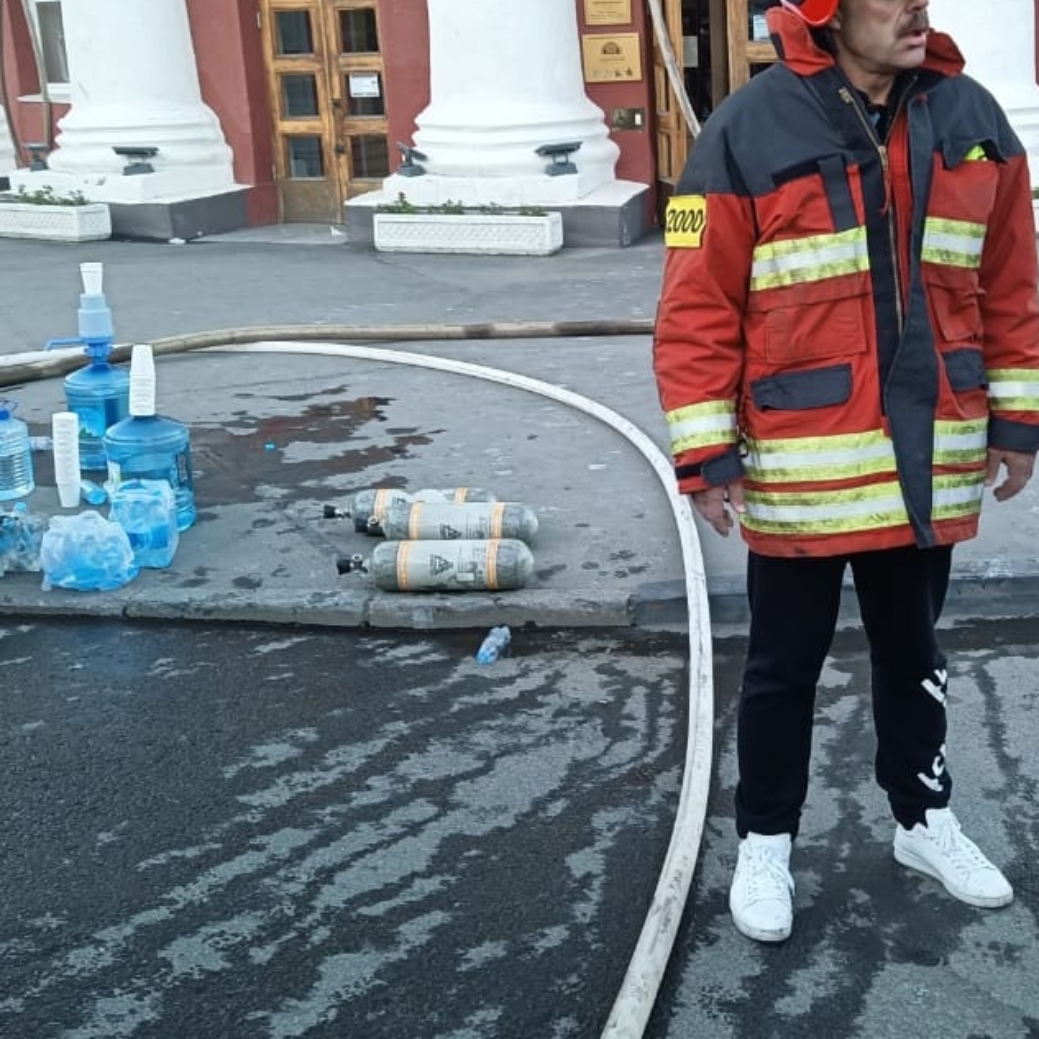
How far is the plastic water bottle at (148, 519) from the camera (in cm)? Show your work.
Edges: (143, 479), (143, 568)
Real size ≈ 31.1 cm
Size in pixels = 568 − 479 = 89 px
Focal length ≈ 1480 px
Distance = focal length × real size / size in pixels = 1480 × 31.1 / 89 = 517.2 cm
